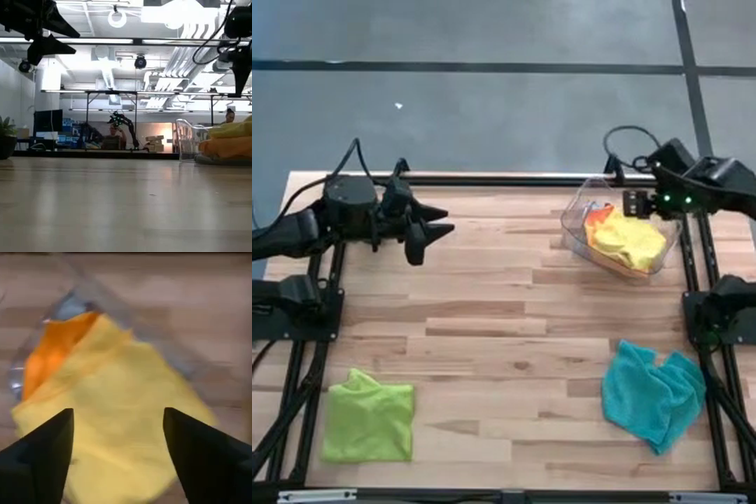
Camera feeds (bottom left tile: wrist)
What advance is still needed to bring the fingertips level with the yellow towel at (116,392)? Round it.
Approx. 11 centimeters.

